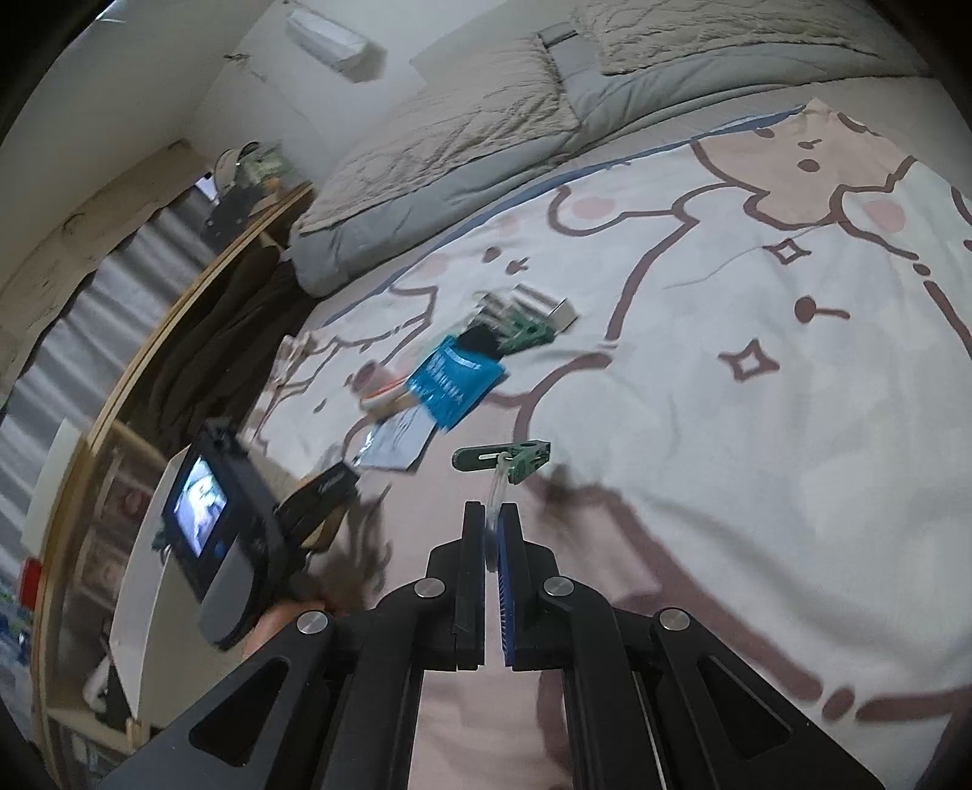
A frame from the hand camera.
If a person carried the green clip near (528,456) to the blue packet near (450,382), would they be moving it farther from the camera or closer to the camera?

farther

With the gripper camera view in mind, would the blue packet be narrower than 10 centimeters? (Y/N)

Y

